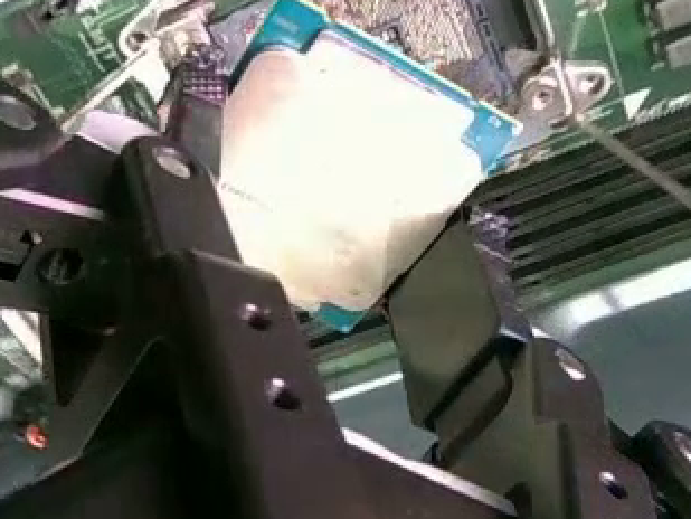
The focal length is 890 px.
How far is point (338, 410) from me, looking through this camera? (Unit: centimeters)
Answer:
The depth is 26.4 centimeters.
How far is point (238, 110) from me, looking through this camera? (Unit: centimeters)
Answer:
The depth is 13.7 centimeters.
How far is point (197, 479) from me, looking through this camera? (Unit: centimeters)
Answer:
The depth is 7.2 centimeters.
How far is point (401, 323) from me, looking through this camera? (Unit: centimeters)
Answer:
The depth is 15.5 centimeters.
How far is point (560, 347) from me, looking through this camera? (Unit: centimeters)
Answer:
The depth is 12.9 centimeters.
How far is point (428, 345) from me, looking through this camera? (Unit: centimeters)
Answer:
The depth is 14.4 centimeters.
